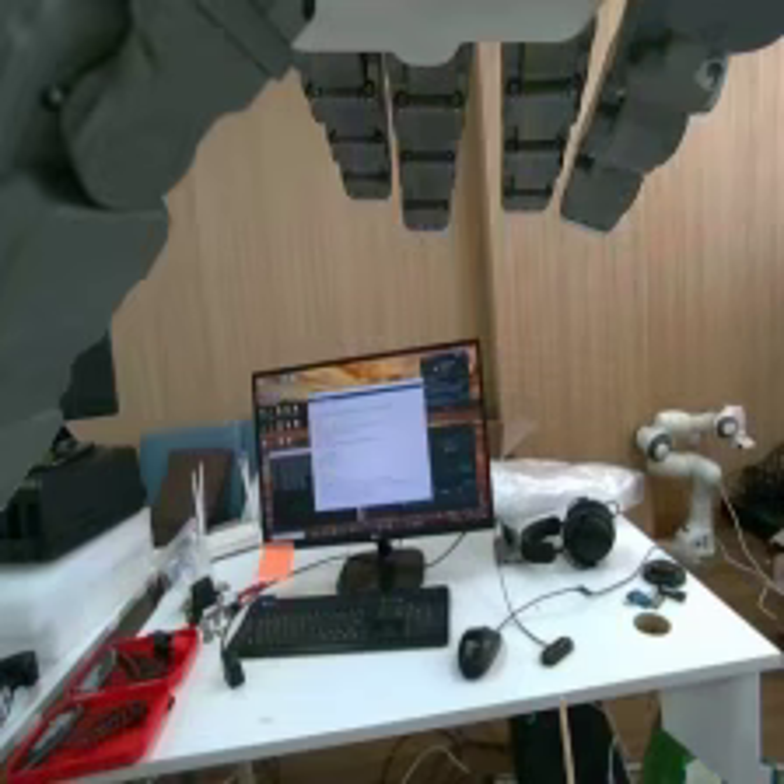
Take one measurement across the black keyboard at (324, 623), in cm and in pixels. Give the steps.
True size: about 41.8 cm
Edges: (238, 628), (445, 617)
Apparent size = sqrt((445 - 238)^2 + (628 - 617)^2) = 207 px
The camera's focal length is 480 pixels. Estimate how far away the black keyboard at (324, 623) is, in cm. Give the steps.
Depth = focal length * true size / apparent size = 480 * 41.8 / 207 = 96.9 cm
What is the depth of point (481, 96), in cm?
251.3
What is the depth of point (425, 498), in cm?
106.6
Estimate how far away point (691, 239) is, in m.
2.525
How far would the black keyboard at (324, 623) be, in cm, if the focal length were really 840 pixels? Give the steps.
Depth = focal length * true size / apparent size = 840 * 41.8 / 207 = 169.6 cm
